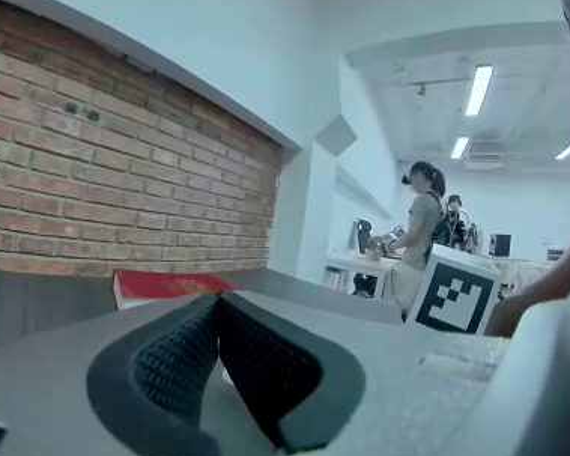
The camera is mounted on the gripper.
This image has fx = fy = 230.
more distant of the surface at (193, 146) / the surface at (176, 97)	the surface at (193, 146)
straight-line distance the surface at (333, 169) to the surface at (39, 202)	1.58m
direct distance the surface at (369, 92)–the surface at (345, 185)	1.59m
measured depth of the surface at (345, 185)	2.45m
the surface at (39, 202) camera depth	0.38m
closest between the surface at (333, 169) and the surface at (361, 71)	the surface at (333, 169)
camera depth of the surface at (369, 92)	2.89m
